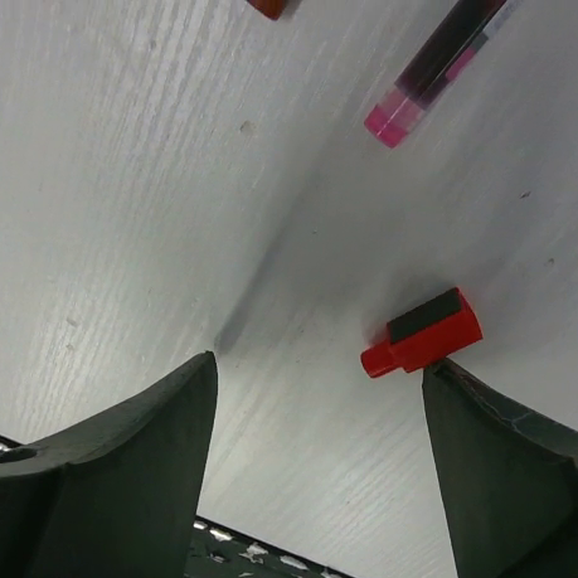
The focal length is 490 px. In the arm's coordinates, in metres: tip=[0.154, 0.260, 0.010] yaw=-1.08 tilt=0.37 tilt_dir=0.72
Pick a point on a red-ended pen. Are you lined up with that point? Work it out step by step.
Red-ended pen: at (471, 22)
Spot straight below the gripper: (319, 354)
Gap right in the image ≈ 0.031 m
Gap up in the image ≈ 0.089 m
Image right, in the arm's axes = (cos(yaw), sin(yaw)) = (cos(-1.08), sin(-1.08)) = (0.471, -0.882)
Image up, in the arm's axes = (-sin(yaw), cos(yaw)) = (0.882, 0.471)
Move = gap right · image right + gap up · image up = 0.031 · (0.471, -0.882) + 0.089 · (0.882, 0.471) = (0.093, 0.015) m
New position = tip + move = (0.154, 0.260) + (0.093, 0.015) = (0.247, 0.275) m
Distance to move = √(0.093² + 0.015²) = 0.094 m
Lined up (within 0.02 m)? 0.094 ≥ 0.02, so no
